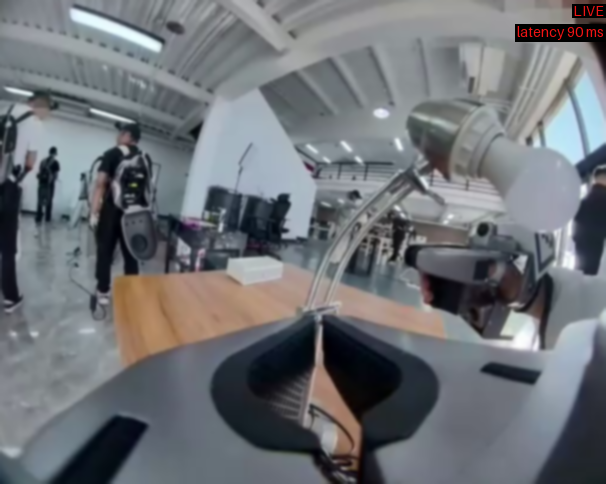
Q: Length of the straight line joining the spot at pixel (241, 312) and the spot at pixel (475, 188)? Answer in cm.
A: 781
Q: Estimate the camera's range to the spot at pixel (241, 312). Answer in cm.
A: 57
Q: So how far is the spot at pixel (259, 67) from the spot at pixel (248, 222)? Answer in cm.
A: 267
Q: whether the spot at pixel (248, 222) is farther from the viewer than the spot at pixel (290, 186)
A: no
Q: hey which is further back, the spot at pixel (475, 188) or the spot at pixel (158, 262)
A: spot at pixel (475, 188)
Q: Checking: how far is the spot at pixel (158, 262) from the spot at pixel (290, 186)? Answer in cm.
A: 379
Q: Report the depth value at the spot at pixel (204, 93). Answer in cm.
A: 234
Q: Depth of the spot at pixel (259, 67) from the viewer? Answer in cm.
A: 155
